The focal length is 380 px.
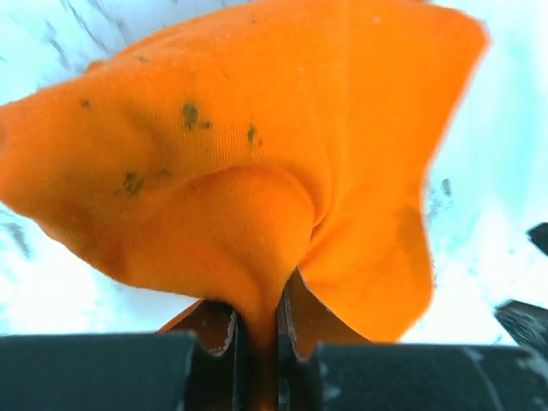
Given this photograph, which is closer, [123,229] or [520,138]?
[123,229]

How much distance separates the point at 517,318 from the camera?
0.176 m

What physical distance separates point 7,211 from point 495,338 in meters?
0.368

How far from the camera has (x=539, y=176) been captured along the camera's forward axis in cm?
29.2

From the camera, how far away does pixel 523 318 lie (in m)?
0.175

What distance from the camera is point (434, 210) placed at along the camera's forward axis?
0.262 m

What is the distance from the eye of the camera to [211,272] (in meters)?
0.099

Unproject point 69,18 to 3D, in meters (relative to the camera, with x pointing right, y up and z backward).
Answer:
(-0.086, 0.078, -0.160)

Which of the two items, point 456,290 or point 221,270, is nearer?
point 221,270

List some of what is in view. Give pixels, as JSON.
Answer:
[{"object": "orange shirt", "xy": [244, 125]}]

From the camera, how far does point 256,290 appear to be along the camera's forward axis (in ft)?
0.331

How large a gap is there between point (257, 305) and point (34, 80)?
5.59 inches

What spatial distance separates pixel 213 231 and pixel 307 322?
0.119 ft

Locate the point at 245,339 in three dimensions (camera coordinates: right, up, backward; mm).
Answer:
(-5, -25, -71)

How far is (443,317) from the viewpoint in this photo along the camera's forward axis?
0.295m

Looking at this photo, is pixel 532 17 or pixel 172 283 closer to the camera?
pixel 172 283

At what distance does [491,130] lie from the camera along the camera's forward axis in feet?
0.855

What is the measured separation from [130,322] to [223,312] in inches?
5.47
